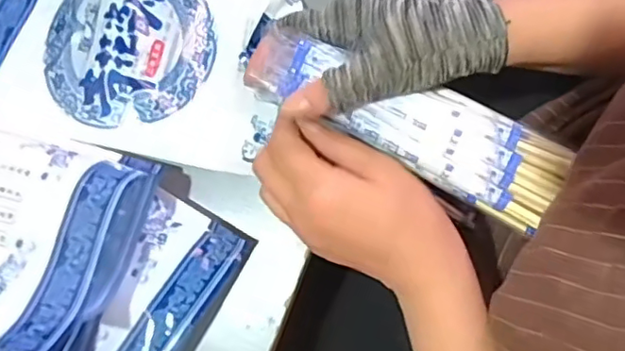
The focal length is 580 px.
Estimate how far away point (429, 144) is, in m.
0.34
